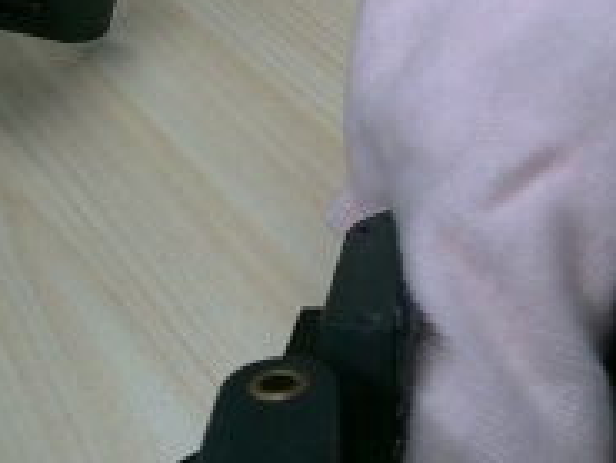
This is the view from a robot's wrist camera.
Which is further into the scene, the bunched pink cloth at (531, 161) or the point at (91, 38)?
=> It would be the point at (91, 38).
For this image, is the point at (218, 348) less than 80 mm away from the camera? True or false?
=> false
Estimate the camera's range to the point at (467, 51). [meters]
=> The depth is 0.081 m.
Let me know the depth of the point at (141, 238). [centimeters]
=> Estimated at 17.7 cm.
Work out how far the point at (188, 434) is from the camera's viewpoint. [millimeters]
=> Maybe 150 mm.
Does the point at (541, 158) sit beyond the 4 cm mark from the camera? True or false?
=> true
